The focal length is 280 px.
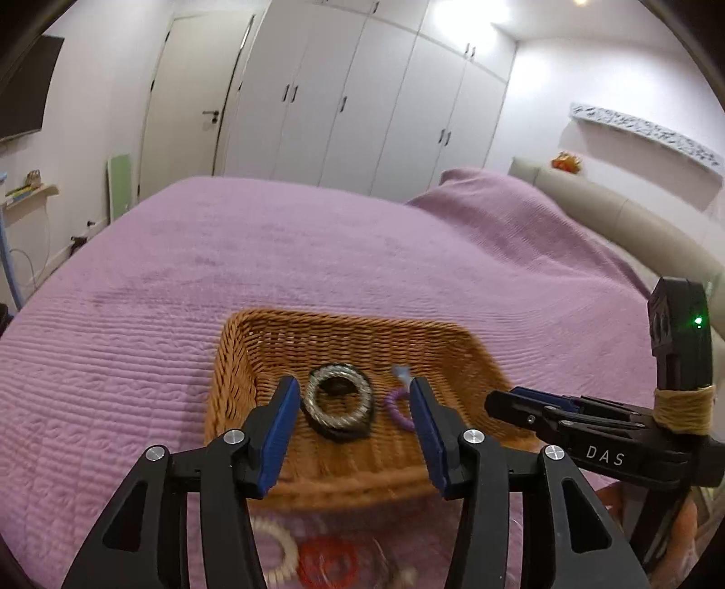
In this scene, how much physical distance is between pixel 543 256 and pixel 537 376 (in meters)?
0.771

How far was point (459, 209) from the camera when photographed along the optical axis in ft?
4.214

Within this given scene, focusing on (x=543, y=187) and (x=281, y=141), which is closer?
(x=543, y=187)

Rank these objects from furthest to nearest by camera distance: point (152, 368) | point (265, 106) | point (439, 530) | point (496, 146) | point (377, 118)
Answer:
point (496, 146) > point (377, 118) > point (265, 106) > point (152, 368) > point (439, 530)

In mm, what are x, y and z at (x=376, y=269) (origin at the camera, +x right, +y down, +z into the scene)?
(42, -87, 593)

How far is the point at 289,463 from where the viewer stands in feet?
0.649

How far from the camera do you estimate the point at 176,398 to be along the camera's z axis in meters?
0.218

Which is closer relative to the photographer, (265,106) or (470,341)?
(470,341)

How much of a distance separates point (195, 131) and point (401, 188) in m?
1.904

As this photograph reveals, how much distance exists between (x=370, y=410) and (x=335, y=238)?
54.4 cm

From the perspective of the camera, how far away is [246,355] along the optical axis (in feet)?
0.837

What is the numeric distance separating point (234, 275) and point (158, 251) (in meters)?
0.185

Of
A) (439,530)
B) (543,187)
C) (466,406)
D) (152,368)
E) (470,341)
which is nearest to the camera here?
(439,530)

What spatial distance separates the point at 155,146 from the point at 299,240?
2.454m

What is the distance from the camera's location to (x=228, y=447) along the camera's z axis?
7.0cm

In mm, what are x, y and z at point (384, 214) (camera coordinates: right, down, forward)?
(119, -408, 1136)

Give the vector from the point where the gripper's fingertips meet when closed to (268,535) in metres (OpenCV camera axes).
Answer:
(-0.064, 0.128, 0.016)

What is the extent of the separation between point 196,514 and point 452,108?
2568 mm

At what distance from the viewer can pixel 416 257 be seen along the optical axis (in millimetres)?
741

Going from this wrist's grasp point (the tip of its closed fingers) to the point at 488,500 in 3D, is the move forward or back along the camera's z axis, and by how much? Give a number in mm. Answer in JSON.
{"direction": "back", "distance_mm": 79}

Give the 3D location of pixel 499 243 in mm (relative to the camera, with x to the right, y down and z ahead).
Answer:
(608, -287, 1060)

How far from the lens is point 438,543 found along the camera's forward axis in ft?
0.542

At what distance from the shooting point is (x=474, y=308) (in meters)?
0.568

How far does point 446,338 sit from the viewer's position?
33.9 centimetres

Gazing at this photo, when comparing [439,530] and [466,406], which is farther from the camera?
[466,406]

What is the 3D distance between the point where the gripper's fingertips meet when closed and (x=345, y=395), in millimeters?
112

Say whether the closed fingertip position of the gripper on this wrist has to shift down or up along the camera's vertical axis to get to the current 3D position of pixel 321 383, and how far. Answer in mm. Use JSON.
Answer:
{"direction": "down", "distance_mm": 26}
